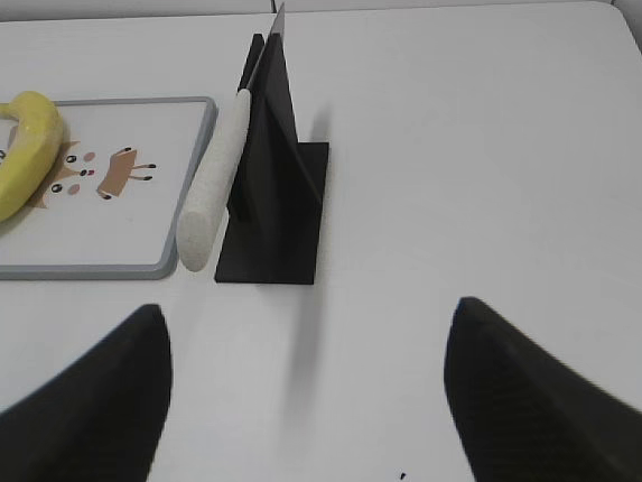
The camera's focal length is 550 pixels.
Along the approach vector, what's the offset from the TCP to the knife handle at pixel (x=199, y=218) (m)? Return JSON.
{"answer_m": 0.150}
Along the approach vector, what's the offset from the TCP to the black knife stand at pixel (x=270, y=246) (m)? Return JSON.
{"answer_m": 0.264}
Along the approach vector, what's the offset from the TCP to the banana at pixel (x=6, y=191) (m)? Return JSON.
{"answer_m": 0.345}
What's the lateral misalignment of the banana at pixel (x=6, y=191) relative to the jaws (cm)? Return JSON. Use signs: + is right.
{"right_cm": -24.9}
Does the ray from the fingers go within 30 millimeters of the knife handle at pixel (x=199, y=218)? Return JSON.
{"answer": false}
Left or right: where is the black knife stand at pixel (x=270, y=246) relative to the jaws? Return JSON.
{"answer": "left"}
